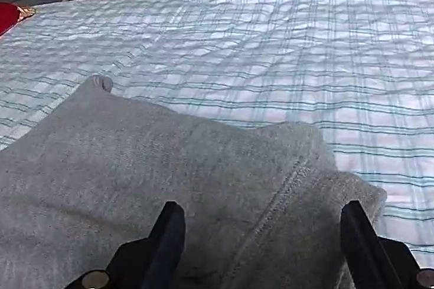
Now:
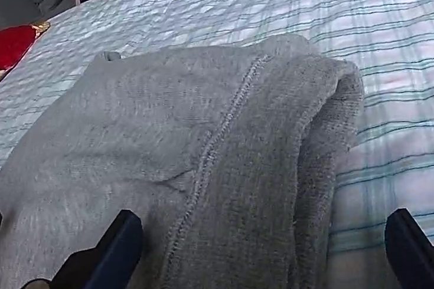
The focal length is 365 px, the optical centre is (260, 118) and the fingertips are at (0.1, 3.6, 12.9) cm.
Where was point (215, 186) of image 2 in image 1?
out of view
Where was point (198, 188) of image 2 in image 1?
out of view
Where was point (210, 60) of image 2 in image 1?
[248, 147]
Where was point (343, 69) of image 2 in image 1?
[381, 200]
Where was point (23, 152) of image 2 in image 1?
out of view
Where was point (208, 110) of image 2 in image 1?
[242, 208]
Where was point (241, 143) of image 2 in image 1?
[278, 253]
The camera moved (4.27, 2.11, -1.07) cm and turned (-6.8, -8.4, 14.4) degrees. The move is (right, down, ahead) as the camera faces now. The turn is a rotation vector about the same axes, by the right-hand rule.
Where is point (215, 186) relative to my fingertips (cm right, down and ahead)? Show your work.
Match in image 1: out of view, so can't triangulate
Estimated depth ≈ 12.8 cm
Right of the camera = (x - centre x) * depth / focal length = (215 - 260) * 12.8 / 365 = -1.6 cm
Down from the camera = (y - centre y) * depth / focal length = (186 - 118) * 12.8 / 365 = 2.4 cm
Offset = (right, down, depth) - fingertips = (-1.6, 2.4, 12.8) - (0.1, 3.6, 12.9) = (-1.7, -1.2, -0.1) cm
Between the fingers? maybe
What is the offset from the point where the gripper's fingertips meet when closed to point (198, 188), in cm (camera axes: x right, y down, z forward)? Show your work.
Match in image 1: out of view, so can't triangulate
Estimated depth ≈ 12.9 cm
Right of the camera = (x - centre x) * depth / focal length = (198 - 260) * 12.9 / 365 = -2.2 cm
Down from the camera = (y - centre y) * depth / focal length = (188 - 118) * 12.9 / 365 = 2.5 cm
Offset = (right, down, depth) - fingertips = (-2.2, 2.5, 12.9) - (0.1, 3.6, 12.9) = (-2.3, -1.1, 0.0) cm
Between the fingers? maybe
